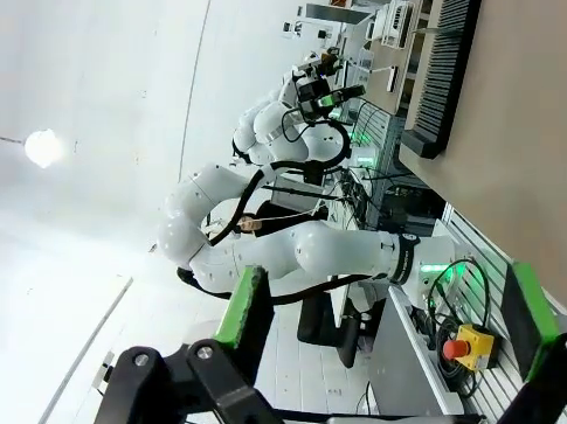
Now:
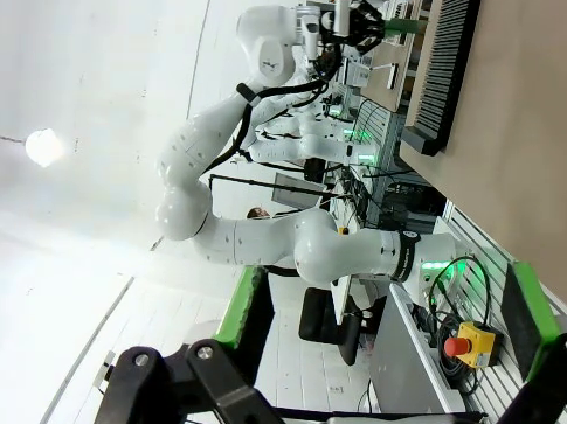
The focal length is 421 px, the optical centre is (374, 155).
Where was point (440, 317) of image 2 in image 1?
[439, 319]
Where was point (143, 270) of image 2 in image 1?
[142, 272]
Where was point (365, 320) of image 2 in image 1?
[364, 323]
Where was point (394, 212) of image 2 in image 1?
[393, 214]
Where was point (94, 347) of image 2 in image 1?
[93, 347]
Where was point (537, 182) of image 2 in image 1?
[536, 186]
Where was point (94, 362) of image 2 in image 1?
[93, 363]
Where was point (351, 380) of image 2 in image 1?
[350, 382]
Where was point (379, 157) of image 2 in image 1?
[378, 159]
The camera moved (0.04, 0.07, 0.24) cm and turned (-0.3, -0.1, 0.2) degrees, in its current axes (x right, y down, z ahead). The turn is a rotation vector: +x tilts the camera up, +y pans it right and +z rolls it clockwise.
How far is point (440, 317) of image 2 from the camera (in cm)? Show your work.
Match in image 1: (439, 319)
Lens distortion: too large to triangulate
Estimated depth ≈ 99.2 cm
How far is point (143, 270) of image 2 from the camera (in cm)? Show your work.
Match in image 1: (142, 272)
Lens distortion: too large to triangulate
Estimated depth ≈ 376.2 cm
